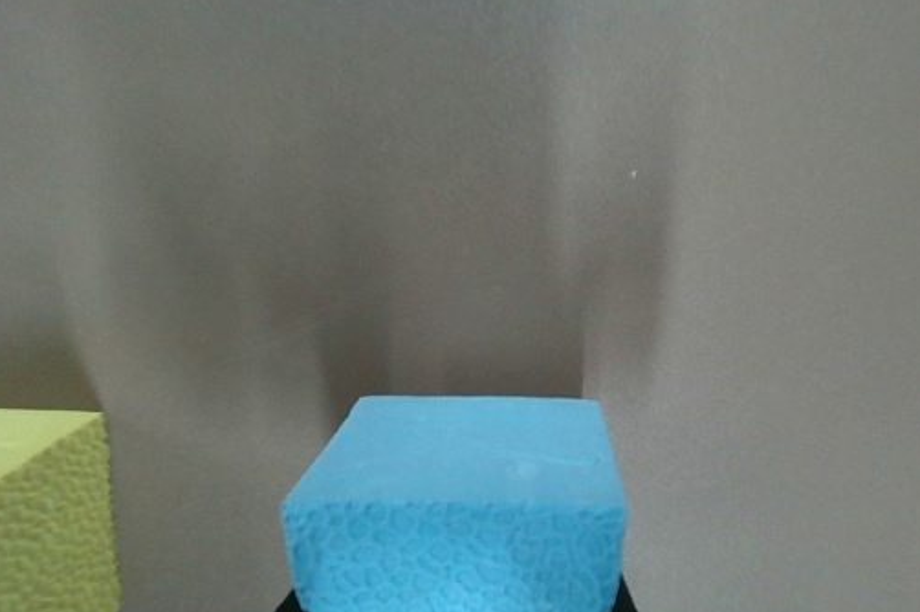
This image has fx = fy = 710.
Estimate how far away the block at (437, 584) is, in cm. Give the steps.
True size ≈ 5.5 cm
Edge pixels: (294, 584), (616, 584)
Apparent size = 616 - 294 = 322 px
Depth = focal length × true size / apparent size = 710 × 5.5 / 322 = 12.1 cm
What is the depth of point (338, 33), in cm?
17.1
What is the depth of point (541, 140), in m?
0.179
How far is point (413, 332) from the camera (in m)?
0.189
